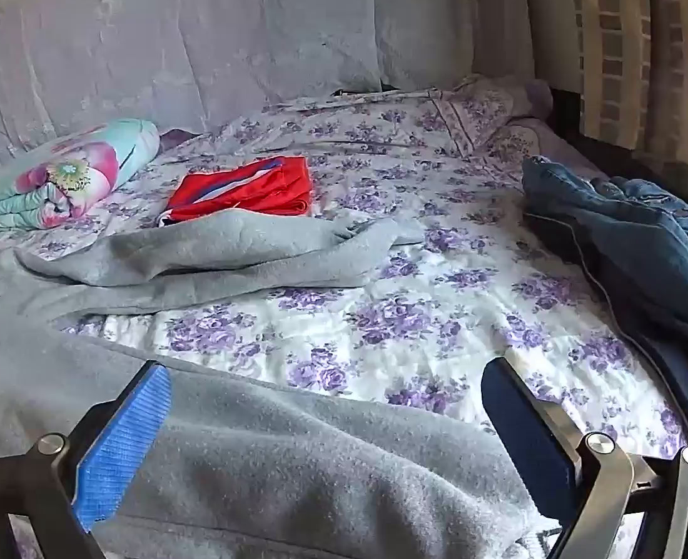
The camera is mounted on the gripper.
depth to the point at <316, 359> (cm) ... 27.8
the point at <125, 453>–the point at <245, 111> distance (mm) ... 921
